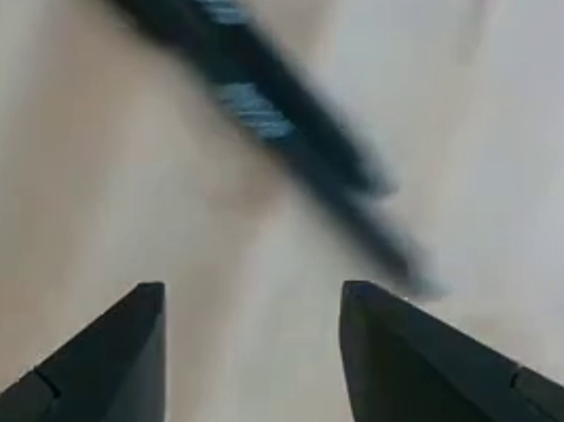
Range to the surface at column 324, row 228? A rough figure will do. around 19cm
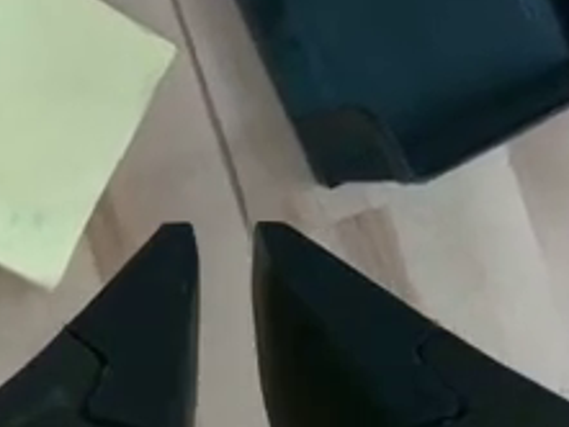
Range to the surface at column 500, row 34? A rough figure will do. around 27cm
